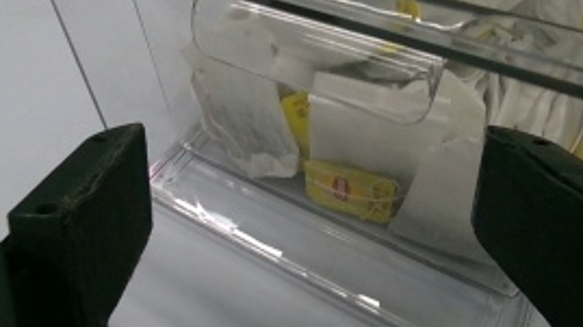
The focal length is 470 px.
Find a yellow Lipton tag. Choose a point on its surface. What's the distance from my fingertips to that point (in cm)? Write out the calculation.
Where the fingertips would meet: at (309, 165), depth ≈ 11.2 cm
Yellow Lipton tag: at (358, 193), depth ≈ 16.0 cm
Ahead = object depth - fingertip depth = 16.0 - 11.2 = 4.8 cm
Right of the fingertips ≈ 2.1 cm
Down from the fingertips ≈ 1.2 cm
Straight-line distance = sqrt(ahead^2 + right^2 + down^2) = sqrt(4.8^2 + 2.1^2 + 1.2^2) = 5.4 cm
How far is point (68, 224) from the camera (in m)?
0.065
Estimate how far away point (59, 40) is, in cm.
28.0
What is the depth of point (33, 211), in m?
0.065
